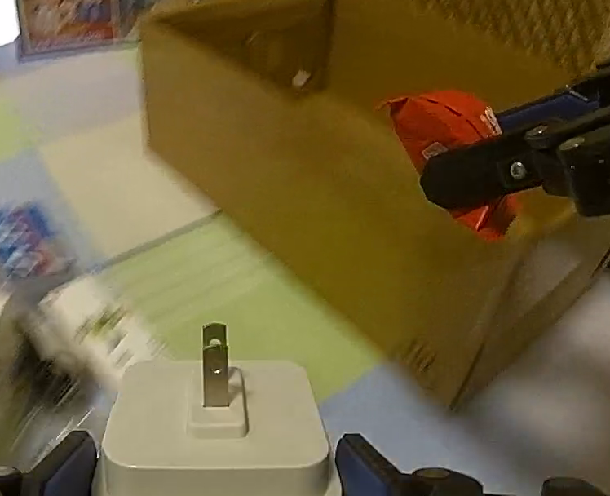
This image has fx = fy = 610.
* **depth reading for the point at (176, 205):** 466 mm
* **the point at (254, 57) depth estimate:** 528 mm
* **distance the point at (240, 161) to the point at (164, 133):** 105 mm
